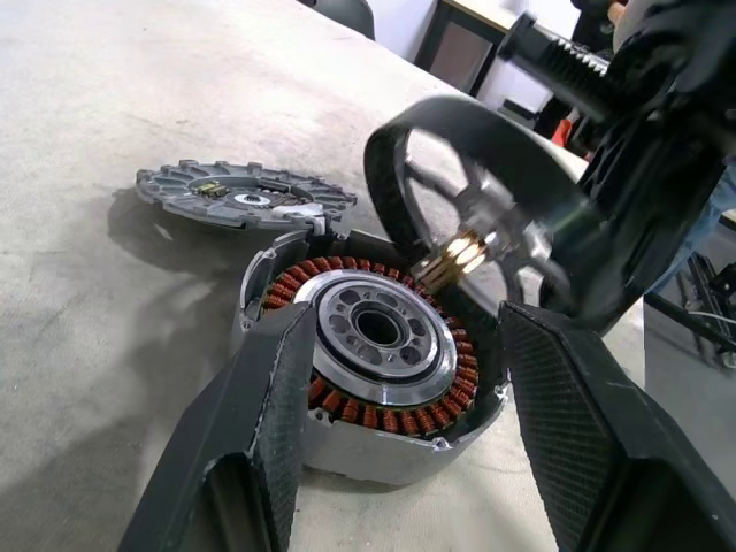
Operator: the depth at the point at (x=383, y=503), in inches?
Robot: 4.7
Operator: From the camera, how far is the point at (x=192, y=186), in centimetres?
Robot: 17.6
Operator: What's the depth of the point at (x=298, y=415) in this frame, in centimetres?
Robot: 9.9
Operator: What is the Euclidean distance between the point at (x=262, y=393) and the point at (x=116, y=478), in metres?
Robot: 0.063
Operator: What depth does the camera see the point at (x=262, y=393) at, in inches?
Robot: 2.6
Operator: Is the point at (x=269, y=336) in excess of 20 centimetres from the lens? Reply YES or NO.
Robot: NO
